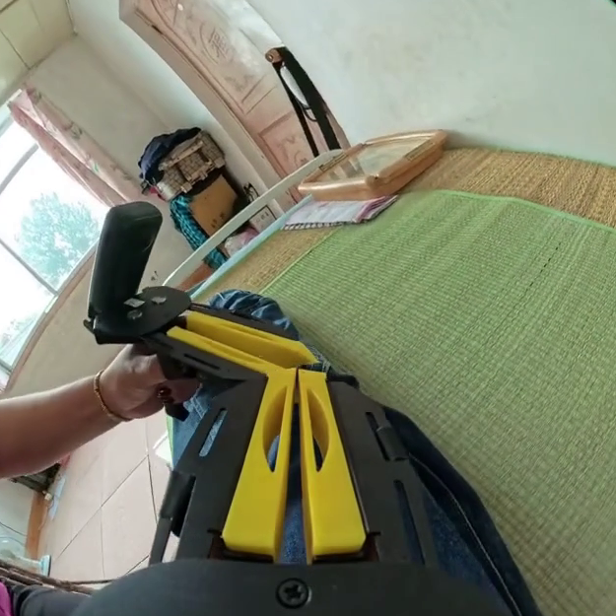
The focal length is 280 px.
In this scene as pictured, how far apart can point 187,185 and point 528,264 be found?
2.512 metres

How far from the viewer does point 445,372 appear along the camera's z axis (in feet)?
1.042

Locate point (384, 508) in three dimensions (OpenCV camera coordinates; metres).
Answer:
(0.021, 0.050, 0.056)

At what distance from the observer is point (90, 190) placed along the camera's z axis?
2516mm

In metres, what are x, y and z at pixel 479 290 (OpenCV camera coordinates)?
(0.258, -0.040, 0.381)

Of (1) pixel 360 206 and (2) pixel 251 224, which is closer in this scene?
(1) pixel 360 206

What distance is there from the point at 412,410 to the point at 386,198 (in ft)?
1.987

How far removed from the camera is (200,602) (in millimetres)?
28

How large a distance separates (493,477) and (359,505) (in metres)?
0.247

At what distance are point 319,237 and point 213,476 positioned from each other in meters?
0.772

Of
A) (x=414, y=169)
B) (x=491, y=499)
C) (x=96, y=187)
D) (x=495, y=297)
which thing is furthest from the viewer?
(x=96, y=187)

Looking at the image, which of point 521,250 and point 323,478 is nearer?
point 323,478

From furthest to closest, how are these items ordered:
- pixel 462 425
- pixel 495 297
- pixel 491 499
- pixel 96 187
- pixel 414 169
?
1. pixel 96 187
2. pixel 414 169
3. pixel 495 297
4. pixel 462 425
5. pixel 491 499

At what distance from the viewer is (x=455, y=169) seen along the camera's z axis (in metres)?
0.693

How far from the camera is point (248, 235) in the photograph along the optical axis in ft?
8.271

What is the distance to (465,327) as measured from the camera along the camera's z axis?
0.348 metres

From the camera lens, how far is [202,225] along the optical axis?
2.535 m

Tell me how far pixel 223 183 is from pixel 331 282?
95.55 inches

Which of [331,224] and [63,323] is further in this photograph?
[63,323]

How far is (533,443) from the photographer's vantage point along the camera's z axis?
20.1 centimetres

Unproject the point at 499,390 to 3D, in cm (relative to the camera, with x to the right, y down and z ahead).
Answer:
(22.1, 8.0, 26.3)

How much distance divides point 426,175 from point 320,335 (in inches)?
23.46

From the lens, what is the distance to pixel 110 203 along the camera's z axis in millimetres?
2646
